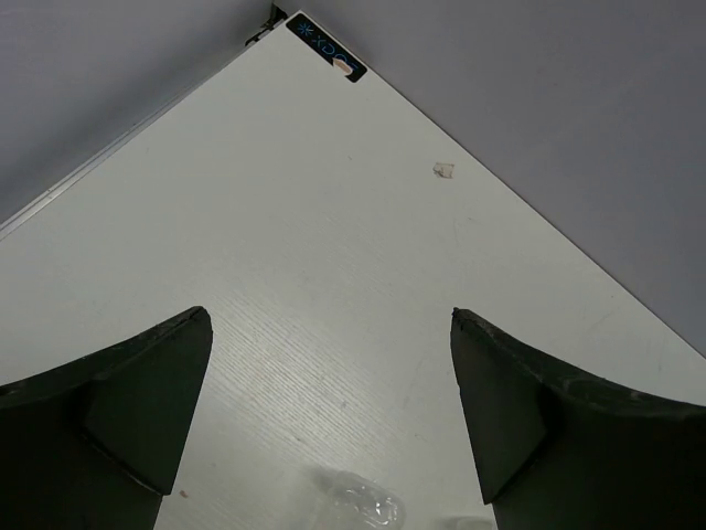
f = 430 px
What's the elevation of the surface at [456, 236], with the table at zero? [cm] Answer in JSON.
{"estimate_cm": 0.0}
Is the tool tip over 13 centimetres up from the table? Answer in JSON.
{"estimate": true}
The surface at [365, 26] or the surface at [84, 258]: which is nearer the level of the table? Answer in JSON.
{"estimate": "surface at [84, 258]"}
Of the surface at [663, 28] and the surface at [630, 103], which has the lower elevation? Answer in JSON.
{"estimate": "surface at [630, 103]"}
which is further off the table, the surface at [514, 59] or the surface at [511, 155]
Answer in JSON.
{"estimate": "surface at [514, 59]"}
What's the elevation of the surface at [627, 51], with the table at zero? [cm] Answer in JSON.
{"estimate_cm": 20.0}
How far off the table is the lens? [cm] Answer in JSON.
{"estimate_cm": 40.4}
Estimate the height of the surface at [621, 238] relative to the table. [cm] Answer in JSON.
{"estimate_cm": 5.2}
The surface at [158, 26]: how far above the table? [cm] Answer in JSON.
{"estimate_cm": 5.2}
